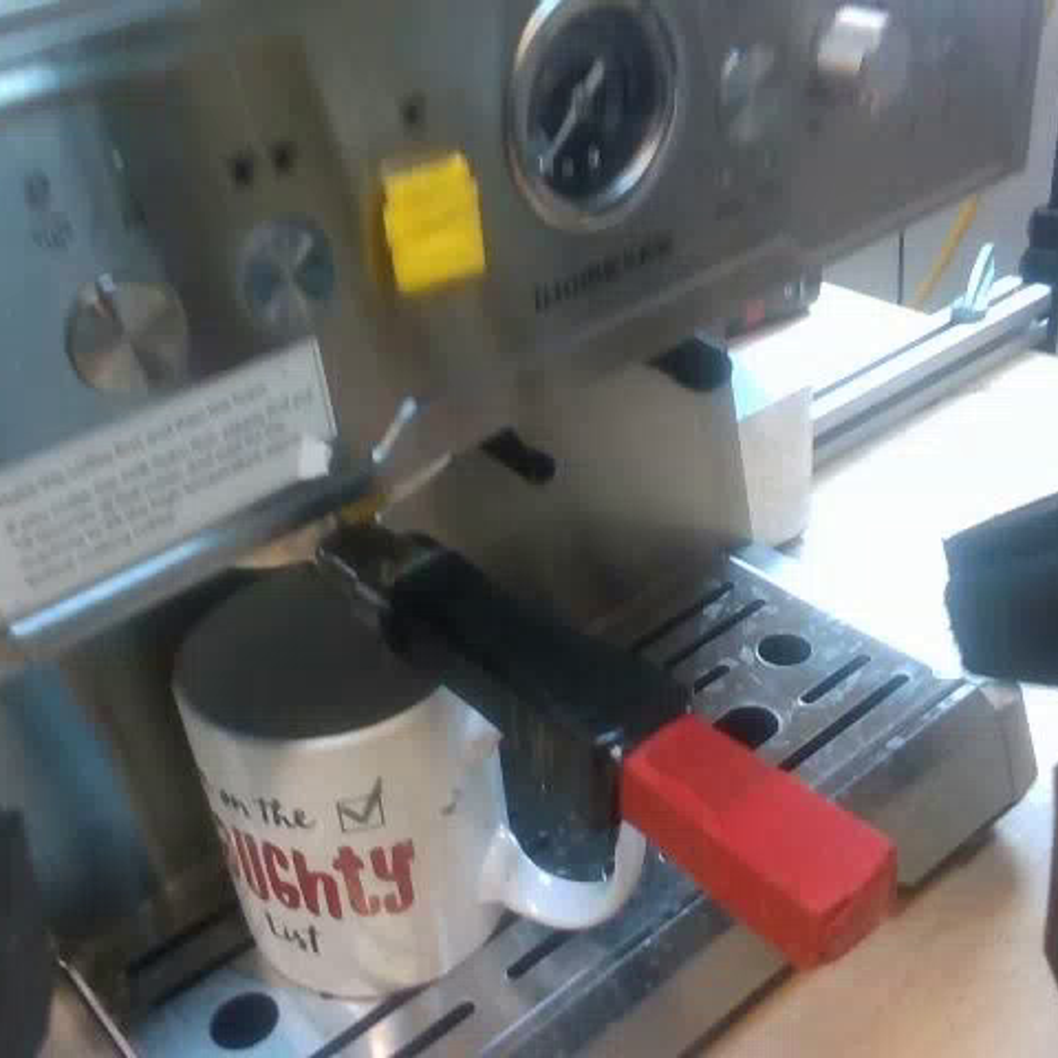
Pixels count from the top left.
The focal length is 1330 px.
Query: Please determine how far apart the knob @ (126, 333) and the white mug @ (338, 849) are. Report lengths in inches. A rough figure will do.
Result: 6
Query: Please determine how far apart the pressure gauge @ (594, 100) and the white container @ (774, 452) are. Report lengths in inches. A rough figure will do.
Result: 14
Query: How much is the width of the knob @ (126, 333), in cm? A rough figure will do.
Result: 2
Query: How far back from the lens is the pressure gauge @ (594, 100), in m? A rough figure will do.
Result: 0.26
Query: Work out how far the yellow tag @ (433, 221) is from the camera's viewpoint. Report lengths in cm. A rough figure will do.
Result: 24
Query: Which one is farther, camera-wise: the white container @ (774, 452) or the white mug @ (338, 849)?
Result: white container
